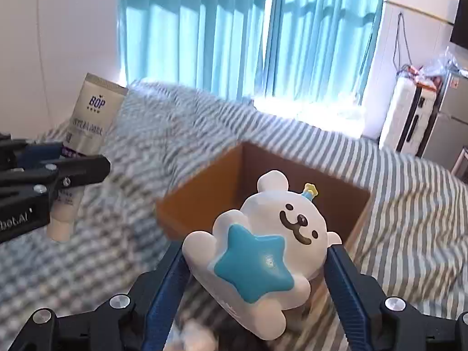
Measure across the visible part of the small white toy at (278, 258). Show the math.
Real span ≈ 4.3 cm
Endpoints: (233, 209), (310, 292)
Span in pixels = sqrt((310 - 233)^2 + (292 - 209)^2) = 113 px
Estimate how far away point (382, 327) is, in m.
0.065
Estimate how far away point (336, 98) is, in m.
2.394
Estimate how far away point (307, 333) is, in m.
0.316
